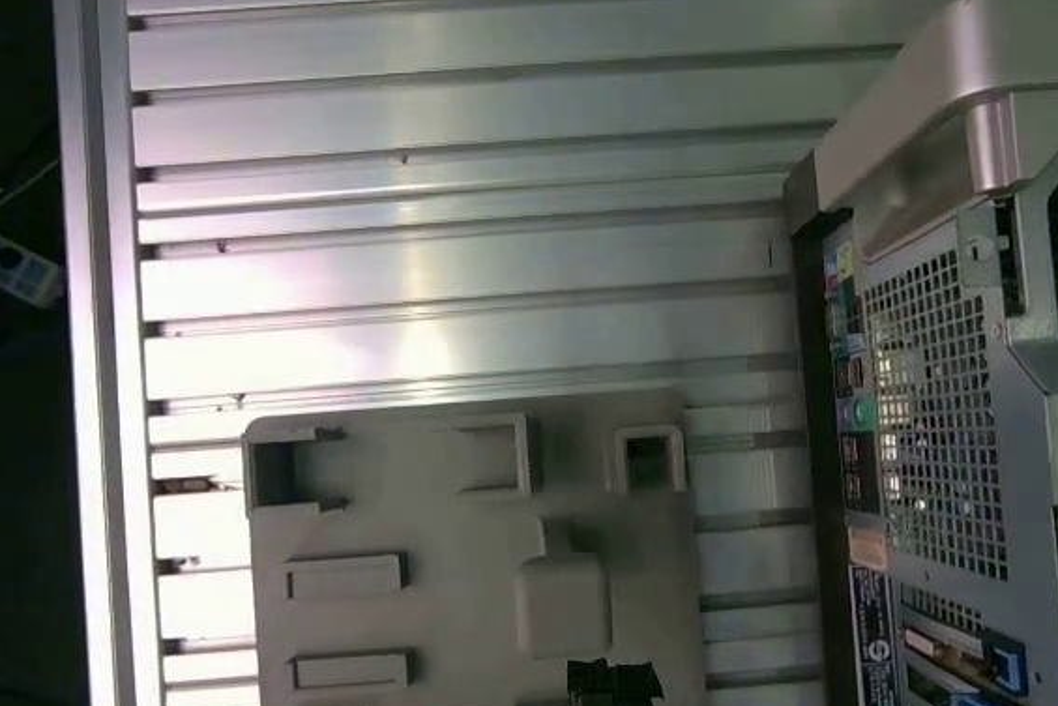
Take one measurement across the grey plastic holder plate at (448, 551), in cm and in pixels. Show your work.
True size ≈ 21.7 cm
Edges: (257, 618), (697, 586)
Size in the image = √((697 − 257)² + (618 − 586)²) = 441 px
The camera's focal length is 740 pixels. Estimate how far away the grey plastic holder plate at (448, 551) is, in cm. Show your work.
Distance = focal length × true size / size in the image = 740 × 21.7 / 441 = 36.4 cm
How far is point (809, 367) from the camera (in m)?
0.359
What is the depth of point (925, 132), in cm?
23.8
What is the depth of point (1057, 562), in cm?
20.8
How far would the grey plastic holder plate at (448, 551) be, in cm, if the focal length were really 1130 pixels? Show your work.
Distance = focal length × true size / size in the image = 1130 × 21.7 / 441 = 55.6 cm
